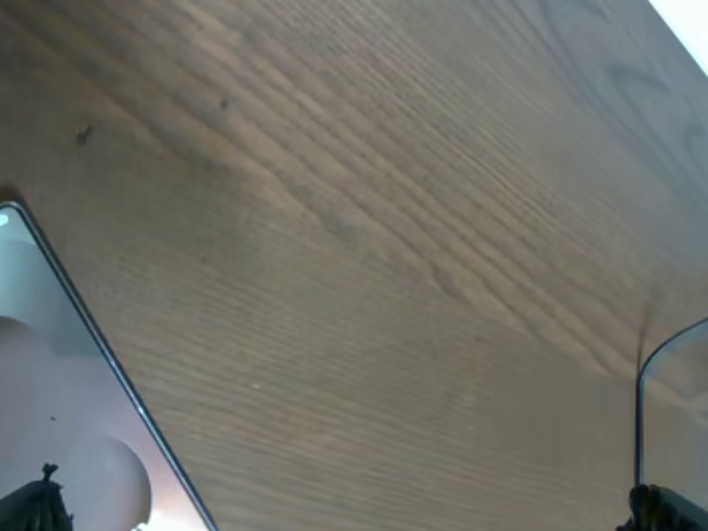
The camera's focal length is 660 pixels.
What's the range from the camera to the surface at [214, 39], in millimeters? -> The depth is 297 millimeters.
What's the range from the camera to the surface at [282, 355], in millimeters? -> The depth is 304 millimeters.
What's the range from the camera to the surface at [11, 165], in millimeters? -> The depth is 237 millimeters.
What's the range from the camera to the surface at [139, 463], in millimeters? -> The depth is 245 millimeters.
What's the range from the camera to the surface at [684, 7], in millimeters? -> The depth is 597 millimeters.
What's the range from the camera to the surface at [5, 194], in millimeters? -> The depth is 235 millimeters.
